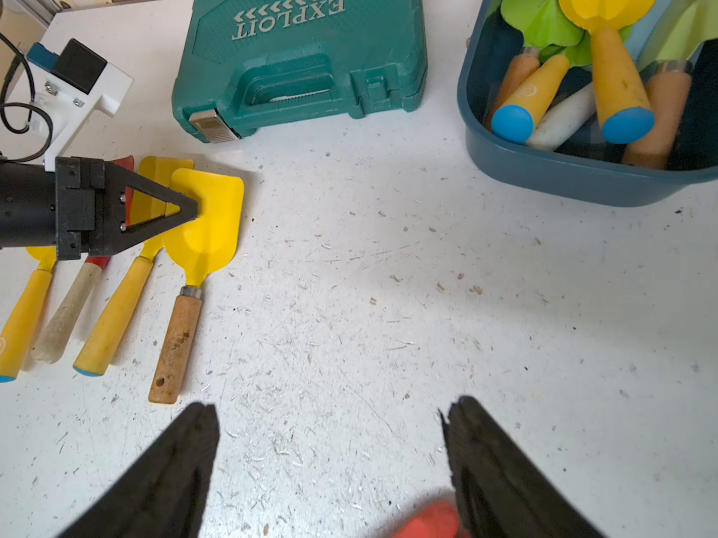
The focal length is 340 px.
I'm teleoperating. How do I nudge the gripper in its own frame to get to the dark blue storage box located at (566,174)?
0.151 metres right, 0.021 metres up and 0.145 metres forward, gripper frame.
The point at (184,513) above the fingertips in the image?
No.
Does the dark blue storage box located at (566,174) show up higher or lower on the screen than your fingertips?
The dark blue storage box located at (566,174) is higher in the picture.
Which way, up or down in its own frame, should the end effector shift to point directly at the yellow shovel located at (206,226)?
In gripper coordinates, pointing straight at the yellow shovel located at (206,226) requires the gripper to move down.
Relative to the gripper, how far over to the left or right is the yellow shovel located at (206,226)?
About 0.112 metres left, I think.
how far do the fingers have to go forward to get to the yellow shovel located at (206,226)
Looks like 0.222 metres.
